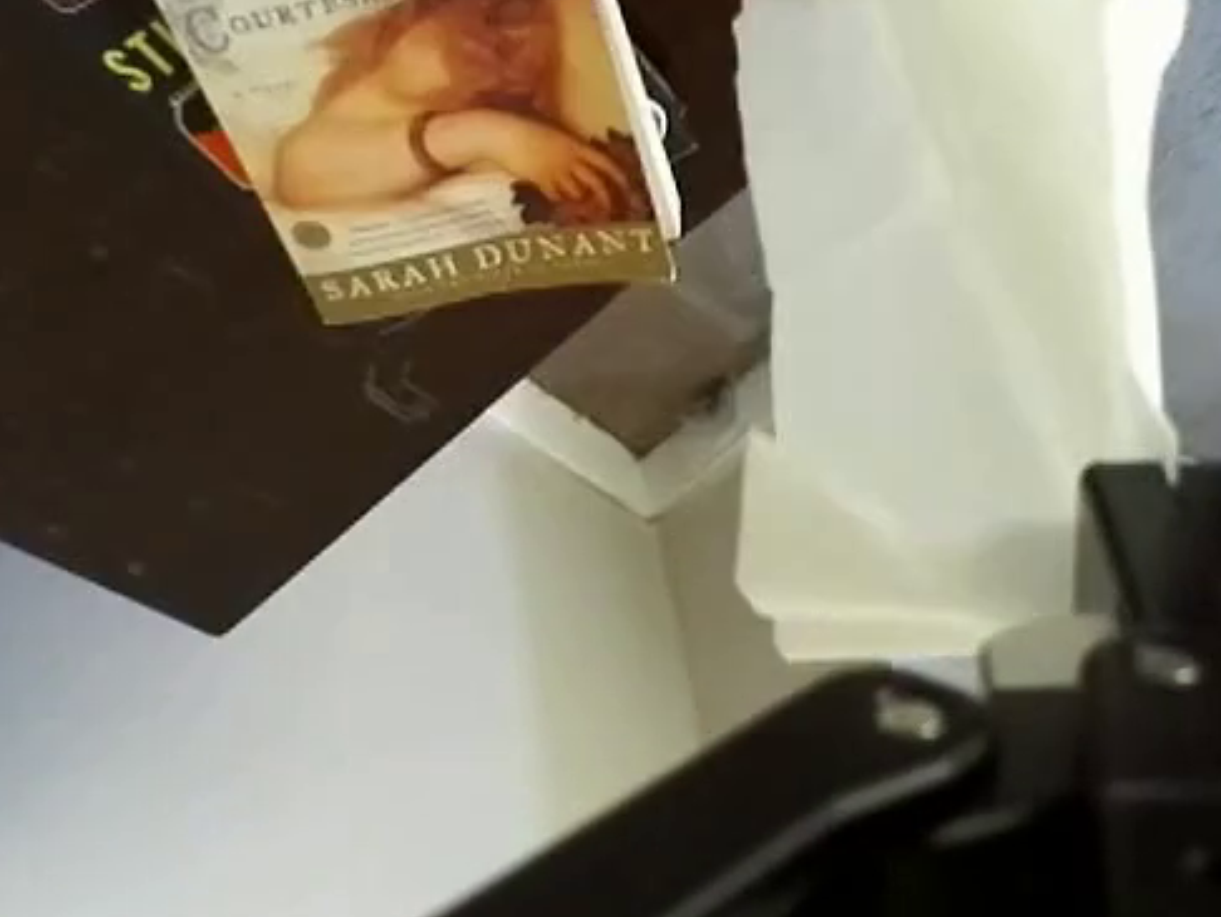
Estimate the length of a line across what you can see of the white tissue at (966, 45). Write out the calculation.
True size ~ 4.9 cm
Edge pixels: (736, 82), (1187, 10)
Apparent size = sqrt((1187 - 736)**2 + (82 - 10)**2) = 457 px
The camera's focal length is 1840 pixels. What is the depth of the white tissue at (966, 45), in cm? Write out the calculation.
Depth = focal length * true size / apparent size = 1840 * 4.9 / 457 = 19.7 cm
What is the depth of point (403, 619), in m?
1.401
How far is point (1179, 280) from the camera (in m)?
1.907
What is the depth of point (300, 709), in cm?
124.3
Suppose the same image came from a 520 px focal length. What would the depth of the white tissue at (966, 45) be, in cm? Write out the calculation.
Depth = focal length * true size / apparent size = 520 * 4.9 / 457 = 5.6 cm
